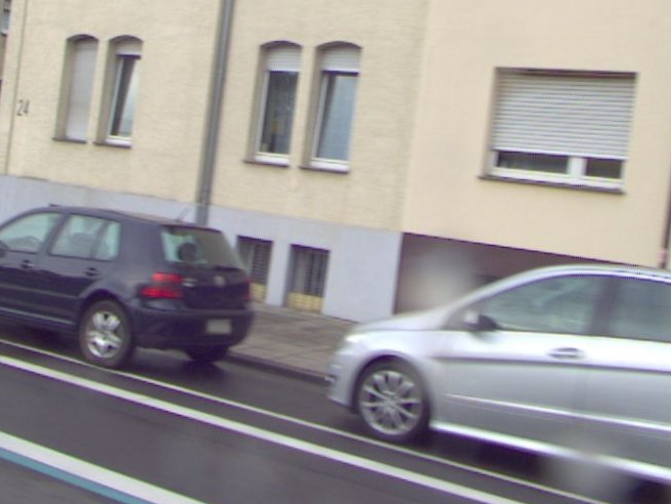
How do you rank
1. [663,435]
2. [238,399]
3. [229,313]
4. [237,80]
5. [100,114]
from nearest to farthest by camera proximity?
[663,435]
[238,399]
[229,313]
[237,80]
[100,114]

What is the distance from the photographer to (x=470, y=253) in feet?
45.9

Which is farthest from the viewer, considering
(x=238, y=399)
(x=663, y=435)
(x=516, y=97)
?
(x=516, y=97)

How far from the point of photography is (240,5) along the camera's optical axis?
16341 mm

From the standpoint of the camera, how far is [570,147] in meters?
13.5

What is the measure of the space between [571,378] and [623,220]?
6069mm

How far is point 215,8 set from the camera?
16340mm

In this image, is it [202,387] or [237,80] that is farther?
[237,80]

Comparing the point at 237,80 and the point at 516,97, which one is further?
the point at 237,80

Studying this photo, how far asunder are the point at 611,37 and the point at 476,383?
6.91 meters

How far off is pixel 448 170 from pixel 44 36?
8.76 metres

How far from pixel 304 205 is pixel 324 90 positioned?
179cm

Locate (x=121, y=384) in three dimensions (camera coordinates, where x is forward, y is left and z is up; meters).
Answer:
(8.76, 1.89, -1.11)

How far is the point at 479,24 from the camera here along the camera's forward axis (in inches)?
552

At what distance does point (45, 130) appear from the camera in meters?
18.5

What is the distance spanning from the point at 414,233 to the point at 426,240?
8.0 inches

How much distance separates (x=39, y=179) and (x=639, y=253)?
1100cm

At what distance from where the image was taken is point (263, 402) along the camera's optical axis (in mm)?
8951

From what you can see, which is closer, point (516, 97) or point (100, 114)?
point (516, 97)

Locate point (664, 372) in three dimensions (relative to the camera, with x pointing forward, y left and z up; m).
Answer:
(7.04, -2.20, -0.77)

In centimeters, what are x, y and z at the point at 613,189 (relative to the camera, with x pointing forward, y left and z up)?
(1323, -352, 79)

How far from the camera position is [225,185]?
16.4m

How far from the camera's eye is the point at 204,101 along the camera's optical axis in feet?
53.8
